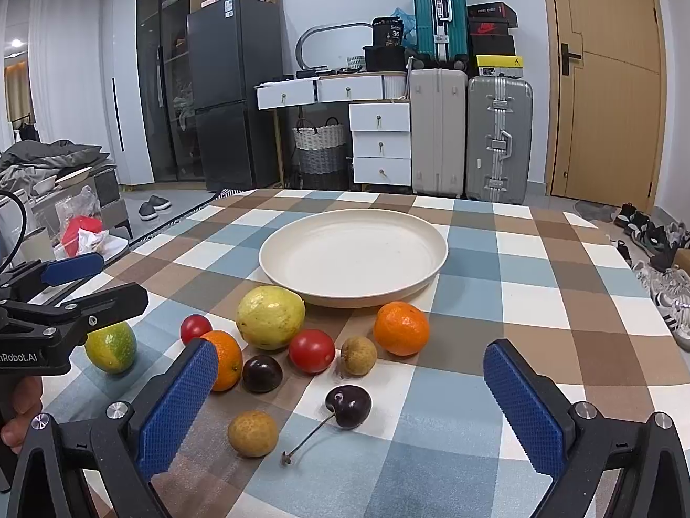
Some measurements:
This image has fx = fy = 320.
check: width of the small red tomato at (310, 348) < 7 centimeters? yes
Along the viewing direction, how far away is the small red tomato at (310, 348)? approx. 20.8 centimeters
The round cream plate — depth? approx. 36.0 centimeters
